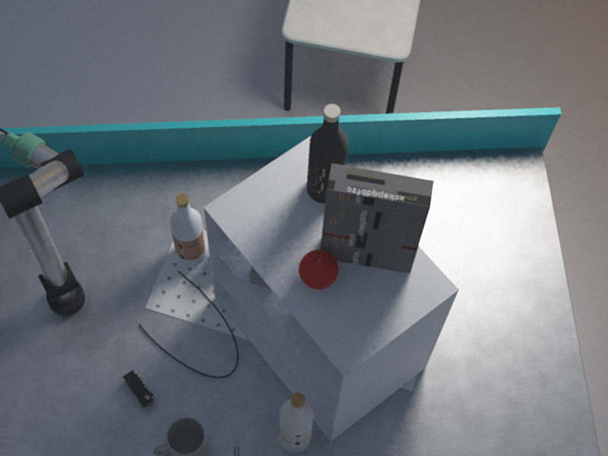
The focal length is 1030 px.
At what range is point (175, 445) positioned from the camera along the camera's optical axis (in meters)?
2.435

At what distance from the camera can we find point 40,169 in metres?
2.254

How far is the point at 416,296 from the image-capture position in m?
2.086

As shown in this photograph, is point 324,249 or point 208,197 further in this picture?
point 208,197

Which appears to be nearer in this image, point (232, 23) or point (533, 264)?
point (533, 264)

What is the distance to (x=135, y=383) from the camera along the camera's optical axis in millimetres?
2465

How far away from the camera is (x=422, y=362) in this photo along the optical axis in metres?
2.464

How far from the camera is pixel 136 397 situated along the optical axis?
2456mm

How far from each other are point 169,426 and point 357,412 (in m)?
0.433

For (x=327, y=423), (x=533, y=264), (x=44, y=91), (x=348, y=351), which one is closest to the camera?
(x=348, y=351)

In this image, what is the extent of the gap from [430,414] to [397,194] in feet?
2.725

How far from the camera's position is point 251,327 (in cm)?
256.8

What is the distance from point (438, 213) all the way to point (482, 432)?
1.945ft

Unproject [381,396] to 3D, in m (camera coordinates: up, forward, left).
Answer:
(-0.396, 2.435, -0.182)

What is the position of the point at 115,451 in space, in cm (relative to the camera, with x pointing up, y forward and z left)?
(-52.4, 243.0, 44.4)

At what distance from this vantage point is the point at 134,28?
13.220 ft

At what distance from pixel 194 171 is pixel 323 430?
78.1 centimetres
